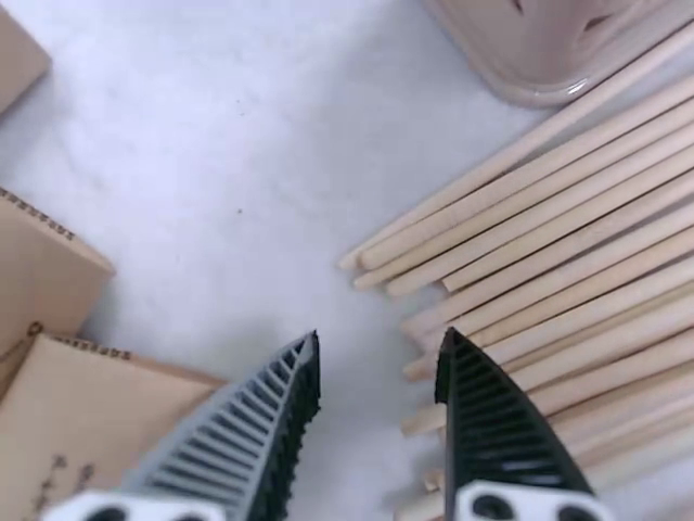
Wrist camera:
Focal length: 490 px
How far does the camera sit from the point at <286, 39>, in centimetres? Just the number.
18.6
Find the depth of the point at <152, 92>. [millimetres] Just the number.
191
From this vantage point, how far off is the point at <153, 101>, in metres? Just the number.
0.191
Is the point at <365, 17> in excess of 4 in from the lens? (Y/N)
Y
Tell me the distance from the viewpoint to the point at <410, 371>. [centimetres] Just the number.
16.6
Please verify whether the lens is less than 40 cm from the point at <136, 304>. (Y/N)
Y
